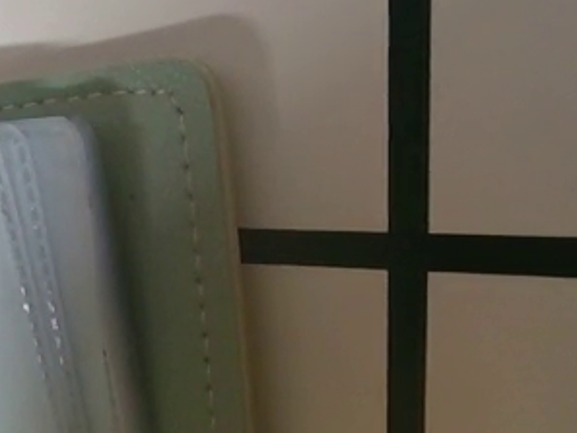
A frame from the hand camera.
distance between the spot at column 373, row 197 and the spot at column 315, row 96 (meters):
0.012
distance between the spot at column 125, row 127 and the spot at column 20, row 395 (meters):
0.036
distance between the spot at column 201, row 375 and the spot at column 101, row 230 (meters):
0.020
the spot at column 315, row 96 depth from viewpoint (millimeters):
79
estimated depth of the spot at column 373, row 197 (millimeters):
80
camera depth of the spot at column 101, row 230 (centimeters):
8.3
